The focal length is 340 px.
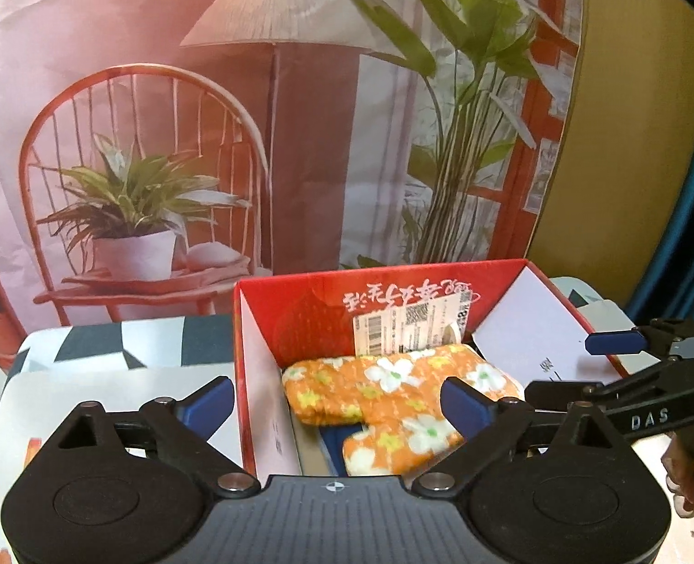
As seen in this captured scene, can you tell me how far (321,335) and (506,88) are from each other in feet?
1.52

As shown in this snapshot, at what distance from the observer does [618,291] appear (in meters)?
0.58

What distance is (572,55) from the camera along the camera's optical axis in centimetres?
39.7

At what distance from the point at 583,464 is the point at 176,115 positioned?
48.1 centimetres

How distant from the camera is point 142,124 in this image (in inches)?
13.89

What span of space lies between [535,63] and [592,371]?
469mm

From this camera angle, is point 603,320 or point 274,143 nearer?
point 274,143

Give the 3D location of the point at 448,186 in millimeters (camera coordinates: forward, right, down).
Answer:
(525, 165, -155)

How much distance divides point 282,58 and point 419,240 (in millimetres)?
369

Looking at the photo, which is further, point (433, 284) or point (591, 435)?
point (433, 284)

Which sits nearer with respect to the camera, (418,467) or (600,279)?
(418,467)

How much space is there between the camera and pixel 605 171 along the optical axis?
48.7 cm

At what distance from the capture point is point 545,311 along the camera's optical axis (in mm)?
310

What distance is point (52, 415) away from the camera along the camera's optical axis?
0.831ft

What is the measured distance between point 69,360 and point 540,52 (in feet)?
2.68

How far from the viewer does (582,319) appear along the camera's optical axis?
0.887 ft

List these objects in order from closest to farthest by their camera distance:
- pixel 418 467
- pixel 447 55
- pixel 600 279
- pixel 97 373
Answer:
pixel 418 467
pixel 97 373
pixel 447 55
pixel 600 279

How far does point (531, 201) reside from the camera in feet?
1.88

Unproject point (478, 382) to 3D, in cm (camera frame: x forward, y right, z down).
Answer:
(28.1, 11.8, 8.8)

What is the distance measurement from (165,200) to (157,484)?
46.3cm

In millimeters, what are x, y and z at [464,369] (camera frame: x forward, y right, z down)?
(299, 110, 81)

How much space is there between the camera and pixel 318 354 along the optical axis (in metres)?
0.33

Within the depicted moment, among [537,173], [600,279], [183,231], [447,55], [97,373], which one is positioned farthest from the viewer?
[600,279]
